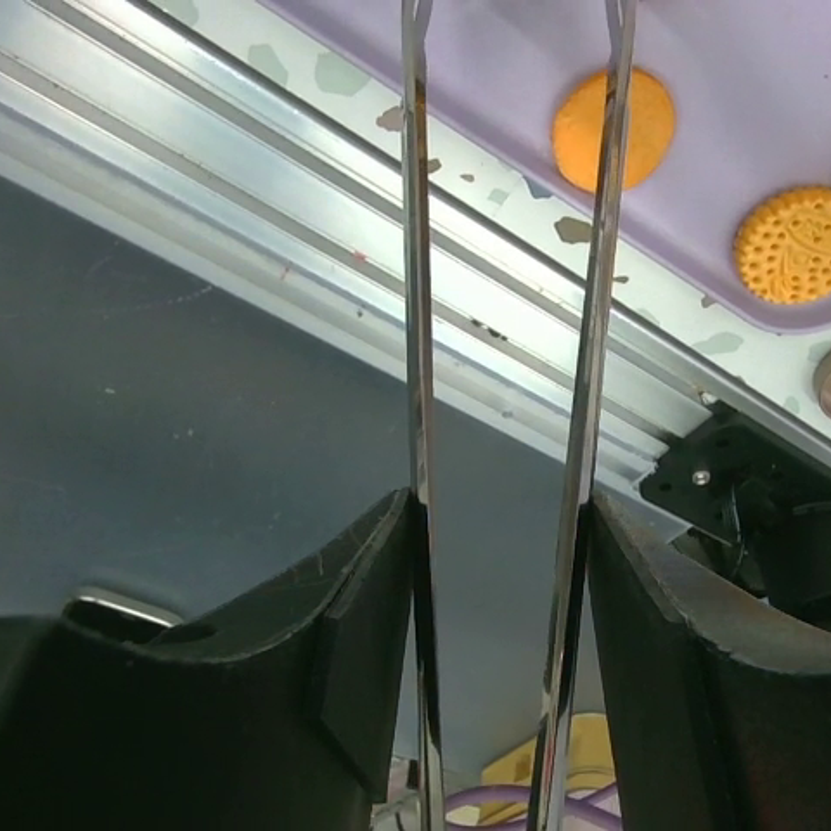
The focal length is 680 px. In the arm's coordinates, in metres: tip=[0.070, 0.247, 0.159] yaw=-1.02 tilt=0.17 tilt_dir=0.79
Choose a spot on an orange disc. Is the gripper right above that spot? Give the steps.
Orange disc: pixel (580, 120)
Going straight down, the gripper lands at: (520, 213)
Error right in the image ≈ 0.020 m
Error up in the image ≈ 0.039 m
Image right, in the arm's axes = (cos(yaw), sin(yaw)) = (cos(-1.02), sin(-1.02)) = (0.523, -0.852)
Image up, in the arm's axes = (-sin(yaw), cos(yaw)) = (0.852, 0.523)
Move = error right * image right + error up * image up = 0.020 * (0.523, -0.852) + 0.039 * (0.852, 0.523) = (0.044, 0.003) m
New position = tip + move = (0.070, 0.247) + (0.044, 0.003) = (0.114, 0.250) m
Distance to move = sqrt(0.044^2 + 0.003^2) = 0.044 m
Lined up (within 0.02 m)? 0.044 >= 0.02, so no
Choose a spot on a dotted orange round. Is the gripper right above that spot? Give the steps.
Dotted orange round: pixel (798, 251)
Going straight down, the gripper lands at: (520, 213)
Error right in the image ≈ 0.107 m
Error up in the image ≈ -0.008 m
Image right, in the arm's axes = (cos(yaw), sin(yaw)) = (cos(-1.02), sin(-1.02)) = (0.523, -0.852)
Image up, in the arm's axes = (-sin(yaw), cos(yaw)) = (0.852, 0.523)
Move = error right * image right + error up * image up = 0.107 * (0.523, -0.852) + (-0.008) * (0.852, 0.523) = (0.049, -0.095) m
New position = tip + move = (0.070, 0.247) + (0.049, -0.095) = (0.119, 0.152) m
Distance to move = sqrt(0.049^2 + (-0.095)^2) = 0.107 m
Lined up (within 0.02 m)? 0.107 >= 0.02, so no
